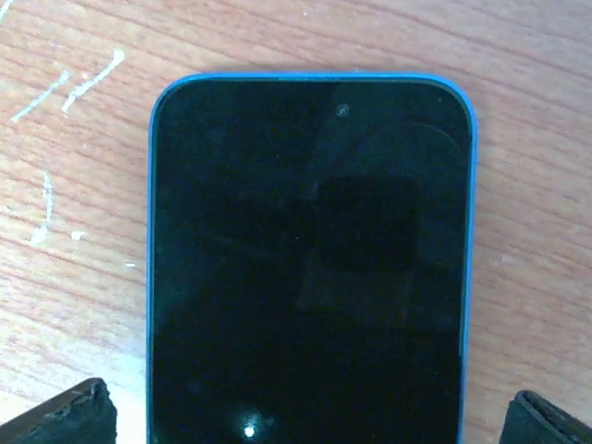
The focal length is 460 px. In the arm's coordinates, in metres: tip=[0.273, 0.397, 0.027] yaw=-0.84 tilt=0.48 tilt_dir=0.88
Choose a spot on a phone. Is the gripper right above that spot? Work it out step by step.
Phone: at (311, 197)
Where the gripper would land: (313, 394)
Gap right in the picture ≈ 0.000 m
Gap up in the picture ≈ 0.044 m
Picture right, in the arm's axes = (cos(yaw), sin(yaw)) = (cos(-0.84), sin(-0.84)) = (0.667, -0.745)
Picture up, in the arm's axes = (-sin(yaw), cos(yaw)) = (0.745, 0.667)
Move = gap right × picture right + gap up × picture up = 0.000 × (0.667, -0.745) + 0.044 × (0.745, 0.667) = (0.033, 0.029) m
Target = tip + move = (0.273, 0.397) + (0.033, 0.029) = (0.306, 0.426) m
Distance to move = √(0.033² + 0.029²) = 0.044 m
Lined up (within 0.02 m)? 0.044 ≥ 0.02, so no
